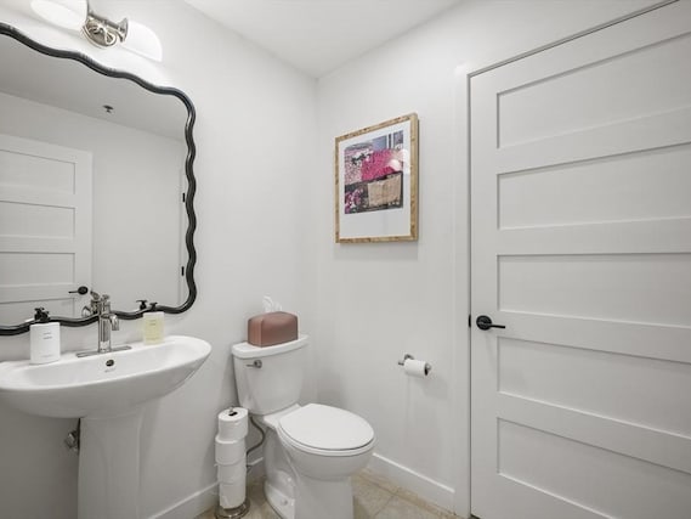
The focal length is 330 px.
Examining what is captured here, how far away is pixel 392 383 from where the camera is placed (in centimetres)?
183

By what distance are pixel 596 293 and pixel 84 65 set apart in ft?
7.08

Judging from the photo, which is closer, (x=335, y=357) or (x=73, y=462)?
(x=73, y=462)

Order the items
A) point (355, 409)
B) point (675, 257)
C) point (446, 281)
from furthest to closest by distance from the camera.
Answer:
point (355, 409) > point (446, 281) > point (675, 257)

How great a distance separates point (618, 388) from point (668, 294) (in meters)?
0.37

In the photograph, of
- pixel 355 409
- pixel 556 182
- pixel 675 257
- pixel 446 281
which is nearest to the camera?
pixel 675 257

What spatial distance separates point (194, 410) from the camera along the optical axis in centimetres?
157

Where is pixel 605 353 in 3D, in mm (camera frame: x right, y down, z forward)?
(970, 349, 1247)

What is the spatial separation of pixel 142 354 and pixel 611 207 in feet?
6.16

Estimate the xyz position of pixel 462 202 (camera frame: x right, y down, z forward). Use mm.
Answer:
(547, -269, 1557)

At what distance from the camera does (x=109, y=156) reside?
1362mm

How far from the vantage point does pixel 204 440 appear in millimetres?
1603

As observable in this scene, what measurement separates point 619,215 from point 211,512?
2.17 metres

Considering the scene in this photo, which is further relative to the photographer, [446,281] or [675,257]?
[446,281]

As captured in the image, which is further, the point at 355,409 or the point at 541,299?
the point at 355,409

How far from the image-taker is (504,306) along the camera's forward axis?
1.47 m

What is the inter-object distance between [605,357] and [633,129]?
0.83 m

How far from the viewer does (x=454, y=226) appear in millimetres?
1582

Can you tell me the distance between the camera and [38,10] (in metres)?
1.17

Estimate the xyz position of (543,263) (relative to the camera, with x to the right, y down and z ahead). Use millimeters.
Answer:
(814, 14, 1371)

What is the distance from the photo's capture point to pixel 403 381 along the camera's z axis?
178cm

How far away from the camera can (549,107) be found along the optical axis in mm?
1353

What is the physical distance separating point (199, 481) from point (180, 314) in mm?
823
